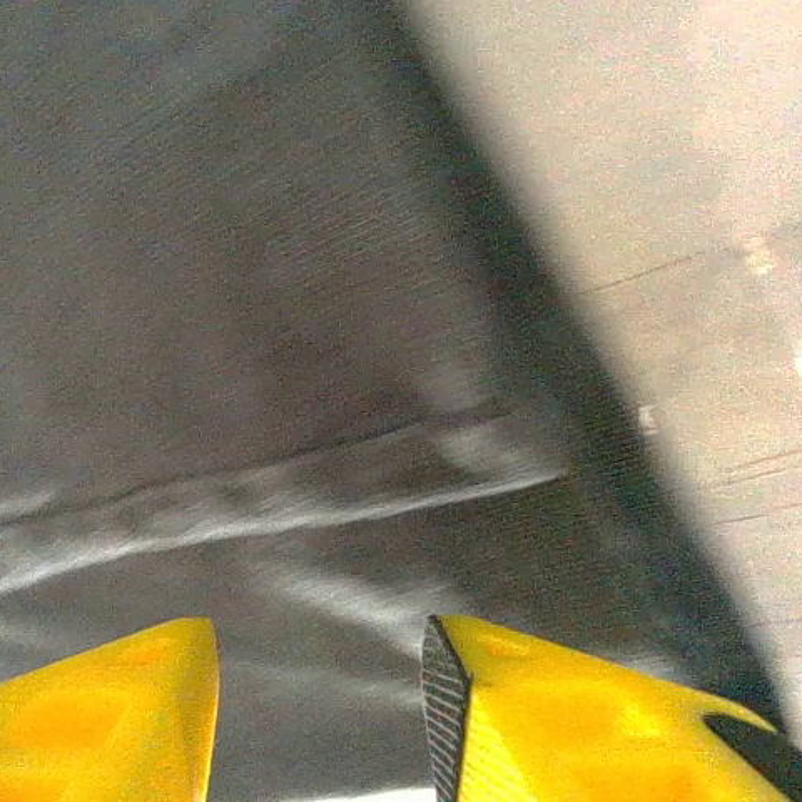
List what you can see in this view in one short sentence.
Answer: I can see two yellow gripper fingers, a piece of dark fabric, and a light-coloured surface.
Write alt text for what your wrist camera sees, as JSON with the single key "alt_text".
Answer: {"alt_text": "Yellow gripper fingers above dark grey fabric with a seam or hem, lying on a pale surface."}
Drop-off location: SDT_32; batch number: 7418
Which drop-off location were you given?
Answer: SDT_32
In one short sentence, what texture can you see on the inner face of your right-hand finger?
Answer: The inner face has a dark, ridged texture.
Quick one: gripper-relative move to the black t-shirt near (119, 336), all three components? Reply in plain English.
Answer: To get to the black t-shirt near (119, 336): 33 mm to the left, 35 mm up and 34 mm forward.
